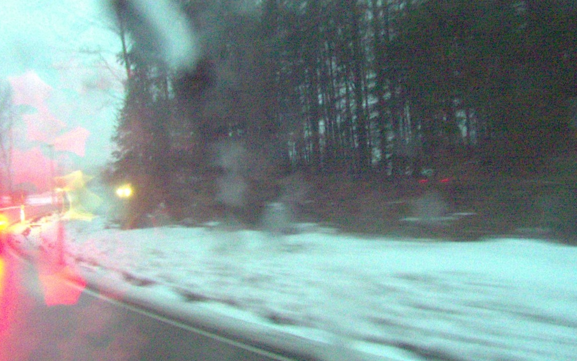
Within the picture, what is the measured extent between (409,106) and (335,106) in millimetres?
9155

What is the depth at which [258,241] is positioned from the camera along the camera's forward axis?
9.87m

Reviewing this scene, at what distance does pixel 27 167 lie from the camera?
36.3 feet

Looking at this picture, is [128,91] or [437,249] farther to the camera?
[128,91]

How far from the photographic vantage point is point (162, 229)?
15.0 m

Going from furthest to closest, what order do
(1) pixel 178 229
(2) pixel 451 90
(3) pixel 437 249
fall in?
1. (2) pixel 451 90
2. (1) pixel 178 229
3. (3) pixel 437 249

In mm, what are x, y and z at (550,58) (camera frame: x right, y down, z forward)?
(6393, -2893, 12415)

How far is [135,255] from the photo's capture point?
11300 mm

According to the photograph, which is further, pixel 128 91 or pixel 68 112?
pixel 128 91

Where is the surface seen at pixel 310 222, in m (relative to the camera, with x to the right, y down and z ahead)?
(0.50, 0.96, 11.58)

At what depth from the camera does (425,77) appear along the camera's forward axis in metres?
22.4

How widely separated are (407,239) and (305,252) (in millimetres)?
1831

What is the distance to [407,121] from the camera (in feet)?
82.3

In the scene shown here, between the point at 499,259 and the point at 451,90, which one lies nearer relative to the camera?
the point at 499,259

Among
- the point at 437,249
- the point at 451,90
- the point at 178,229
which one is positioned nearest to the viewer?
the point at 437,249

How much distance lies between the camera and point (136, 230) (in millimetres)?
14981

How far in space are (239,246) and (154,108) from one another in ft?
73.6

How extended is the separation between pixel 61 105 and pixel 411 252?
8.80 meters

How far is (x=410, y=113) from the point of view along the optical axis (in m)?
23.1

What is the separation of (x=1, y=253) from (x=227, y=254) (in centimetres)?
738

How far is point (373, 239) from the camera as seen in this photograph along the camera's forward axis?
8.84 meters

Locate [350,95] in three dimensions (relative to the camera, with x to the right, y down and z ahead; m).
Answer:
(4.66, -6.21, 37.48)

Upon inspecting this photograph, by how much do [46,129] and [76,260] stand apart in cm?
398
